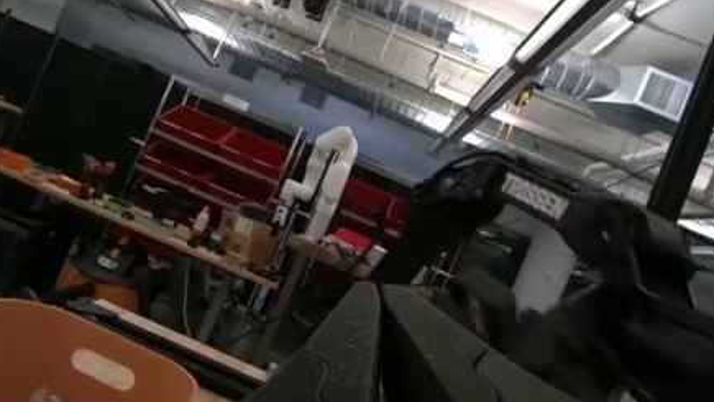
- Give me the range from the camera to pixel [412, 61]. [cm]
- It's roughly 461.7 centimetres from the lens.
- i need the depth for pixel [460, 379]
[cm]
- 6.6 centimetres from the camera.
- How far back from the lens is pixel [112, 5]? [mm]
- 4978 millimetres from the camera.
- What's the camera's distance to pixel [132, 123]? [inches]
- Somewhere near 168.3 inches.
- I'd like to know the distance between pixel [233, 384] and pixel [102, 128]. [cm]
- Roughly 402.2 centimetres in a straight line.
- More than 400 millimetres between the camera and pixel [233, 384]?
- Yep
